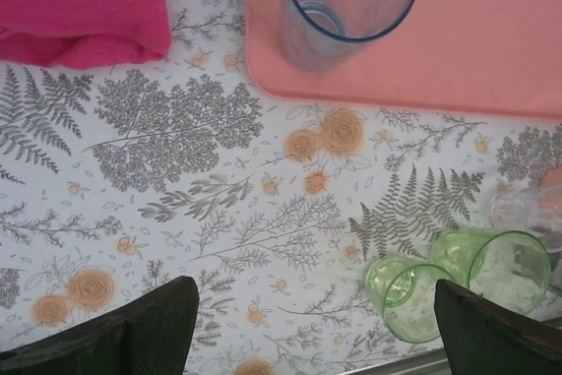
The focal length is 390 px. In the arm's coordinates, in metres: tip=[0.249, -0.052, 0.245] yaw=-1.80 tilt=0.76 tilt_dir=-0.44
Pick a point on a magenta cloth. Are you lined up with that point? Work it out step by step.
Magenta cloth: pixel (71, 33)
Spot straight below the gripper: (271, 225)
Error right in the picture ≈ -0.156 m
Error up in the picture ≈ 0.158 m
Picture right, in the arm's axes = (cos(yaw), sin(yaw)) = (cos(-1.80), sin(-1.80)) = (-0.227, -0.974)
Picture up, in the arm's axes = (-sin(yaw), cos(yaw)) = (0.974, -0.227)
Move = error right × picture right + error up × picture up = -0.156 × (-0.227, -0.974) + 0.158 × (0.974, -0.227) = (0.189, 0.116) m
Goal = tip + move = (0.249, -0.052) + (0.189, 0.116) = (0.438, 0.064) m
Distance to move = √(0.189² + 0.116²) = 0.222 m
Lined up (within 0.02 m)? 0.222 ≥ 0.02, so no
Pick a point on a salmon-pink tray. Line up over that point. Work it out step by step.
Salmon-pink tray: pixel (508, 58)
Spot straight below the gripper: (271, 225)
Error right in the picture ≈ 0.246 m
Error up in the picture ≈ 0.168 m
Picture right, in the arm's axes = (cos(yaw), sin(yaw)) = (cos(-1.80), sin(-1.80)) = (-0.227, -0.974)
Picture up, in the arm's axes = (-sin(yaw), cos(yaw)) = (0.974, -0.227)
Move = error right × picture right + error up × picture up = 0.246 × (-0.227, -0.974) + 0.168 × (0.974, -0.227) = (0.108, -0.278) m
Goal = tip + move = (0.249, -0.052) + (0.108, -0.278) = (0.357, -0.330) m
Distance to move = √(0.108² + (-0.278)²) = 0.298 m
Already lined up (within 0.02 m)? 0.298 ≥ 0.02, so no
